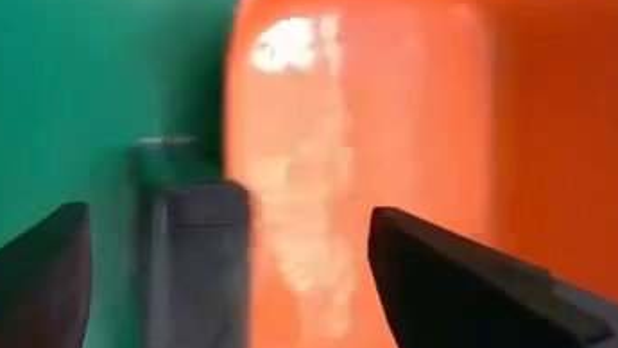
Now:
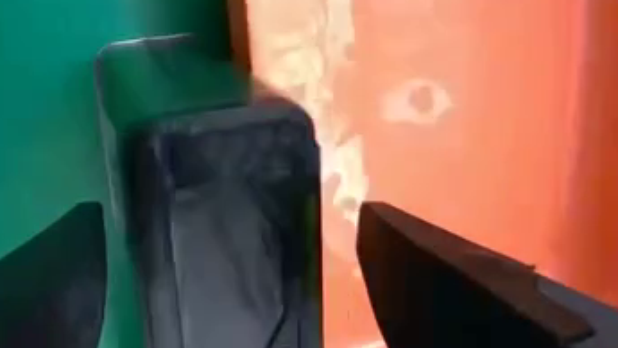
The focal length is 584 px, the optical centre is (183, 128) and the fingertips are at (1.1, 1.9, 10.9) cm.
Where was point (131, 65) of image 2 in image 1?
[150, 154]
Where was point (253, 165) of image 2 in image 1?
[220, 221]
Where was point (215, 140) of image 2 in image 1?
[197, 202]
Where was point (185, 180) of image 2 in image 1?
[178, 223]
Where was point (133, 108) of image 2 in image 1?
[148, 178]
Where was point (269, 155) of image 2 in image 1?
[230, 215]
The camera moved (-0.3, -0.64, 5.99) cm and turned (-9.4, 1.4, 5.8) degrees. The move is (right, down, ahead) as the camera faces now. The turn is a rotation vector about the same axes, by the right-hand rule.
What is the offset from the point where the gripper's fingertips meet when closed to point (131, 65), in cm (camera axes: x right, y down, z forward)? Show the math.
Same point in image 1: (150, 154)
Lens distortion: small
Corrected for the turn = (150, 154) rotated by (9.4, -1.4, -5.8) degrees = (133, 62)
Disparity in y = 62 - 65 = -3 px, too small to triangulate
Depth by eye ≈ 14.3 cm
Right of the camera = (x - centre x) * depth / focal length = (131 - 183) * 14.3 / 584 = -1.3 cm
Down from the camera = (y - centre y) * depth / focal length = (65 - 128) * 14.3 / 584 = -1.5 cm
From the fingertips = (right, down, depth) - fingertips = (-1.3, -1.5, 14.3) - (1.1, 1.9, 10.9) = (-2.4, -3.4, 3.4) cm
Would the fingertips close on that exact spot? no
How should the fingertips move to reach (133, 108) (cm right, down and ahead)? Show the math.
Same point in image 1: (148, 178)
Lens distortion: small, but the parallax is too slight for a reliable depth
Depth by eye ≈ 10.0 cm
Right of the camera = (x - centre x) * depth / focal length = (133 - 183) * 10.0 / 584 = -0.9 cm
Down from the camera = (y - centre y) * depth / focal length = (108 - 128) * 10.0 / 584 = -0.3 cm
From the fingertips = (right, down, depth) - fingertips = (-0.9, -0.3, 10.0) - (1.1, 1.9, 10.9) = (-2.0, -2.2, -0.9) cm
Would the fingertips close on that exact spot? no
